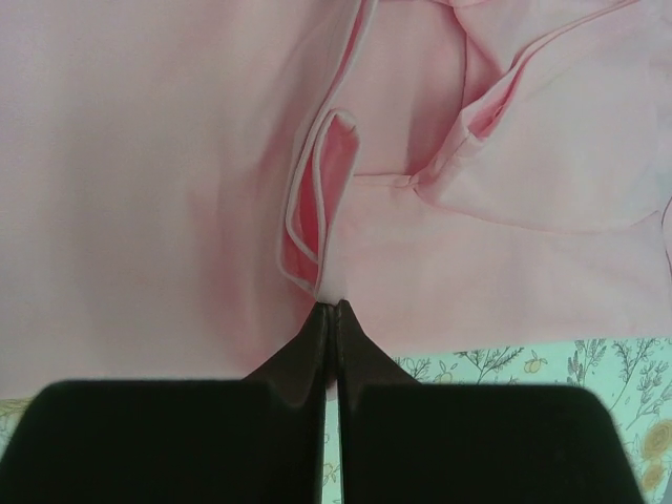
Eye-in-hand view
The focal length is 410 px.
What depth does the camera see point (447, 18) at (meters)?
around 0.193 m
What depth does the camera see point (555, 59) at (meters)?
around 0.208 m
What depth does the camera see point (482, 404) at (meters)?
around 0.032 m
